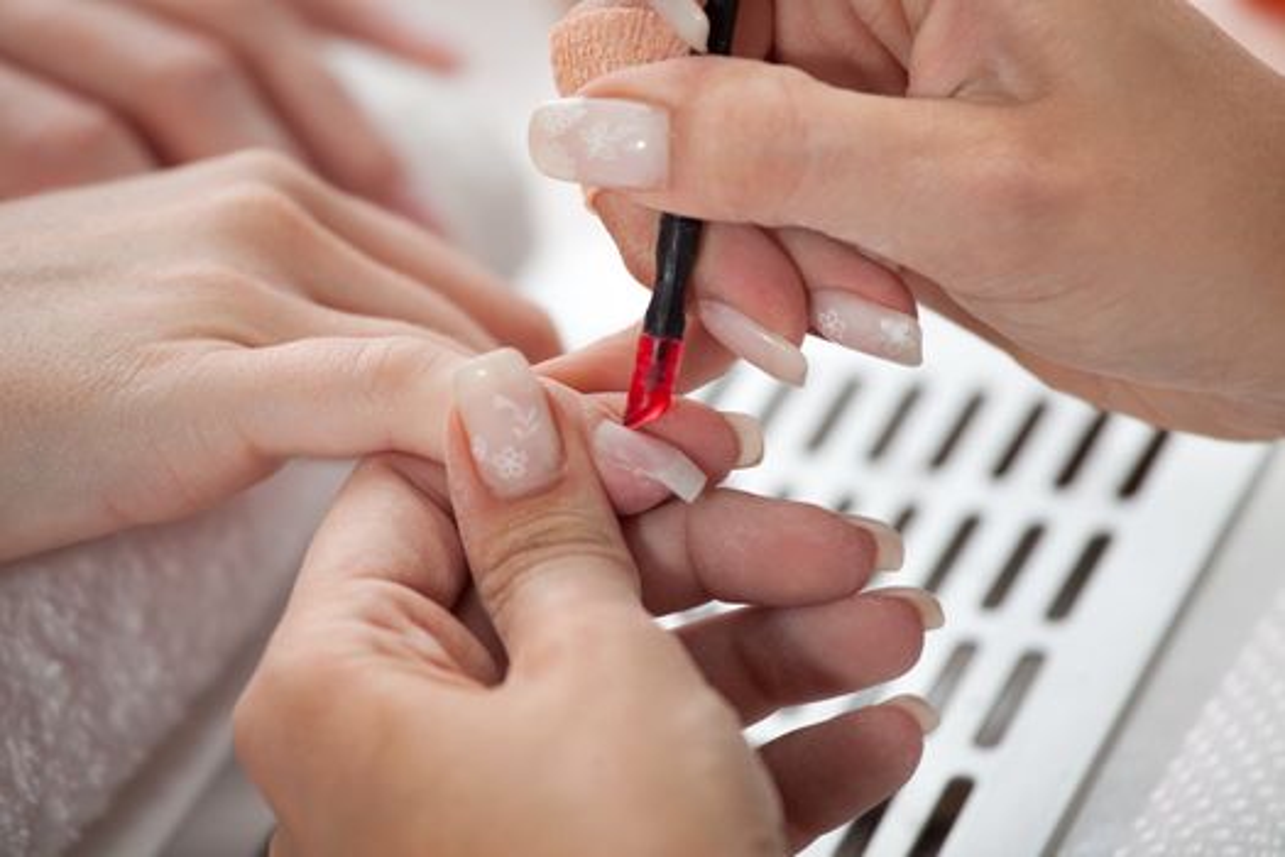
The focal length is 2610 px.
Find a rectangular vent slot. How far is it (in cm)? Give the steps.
Pixel: (1009, 701)
Opposite edges: (982, 745), (1036, 652)
Size in pixels = √((1036 − 982)² + (745 − 652)²) = 108 px
Real size ≈ 1.6 cm
Distance = focal length × real size ÷ size in pixels = 2610 × 1.6 ÷ 108 = 38.7 cm
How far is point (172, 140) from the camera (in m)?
0.49
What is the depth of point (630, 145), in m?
0.34
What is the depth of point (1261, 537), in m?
0.41
